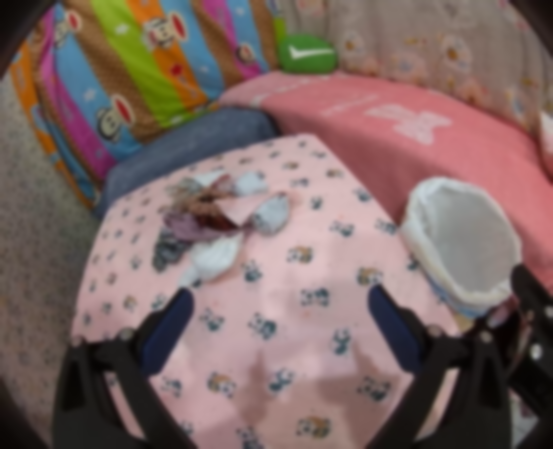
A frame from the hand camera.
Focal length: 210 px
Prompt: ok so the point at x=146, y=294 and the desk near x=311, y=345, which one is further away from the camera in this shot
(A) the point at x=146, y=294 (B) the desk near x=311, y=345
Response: (A) the point at x=146, y=294

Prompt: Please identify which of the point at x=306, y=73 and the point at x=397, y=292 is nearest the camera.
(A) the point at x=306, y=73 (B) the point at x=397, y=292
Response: (B) the point at x=397, y=292

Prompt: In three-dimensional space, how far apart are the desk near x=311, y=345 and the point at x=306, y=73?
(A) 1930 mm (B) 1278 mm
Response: (B) 1278 mm

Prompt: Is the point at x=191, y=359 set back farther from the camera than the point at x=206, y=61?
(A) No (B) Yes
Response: (A) No

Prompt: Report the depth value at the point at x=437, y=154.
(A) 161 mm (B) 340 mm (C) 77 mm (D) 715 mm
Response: (B) 340 mm

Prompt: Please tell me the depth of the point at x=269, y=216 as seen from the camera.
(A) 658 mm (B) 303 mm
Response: (B) 303 mm

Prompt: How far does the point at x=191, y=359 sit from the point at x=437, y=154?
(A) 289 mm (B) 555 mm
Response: (B) 555 mm

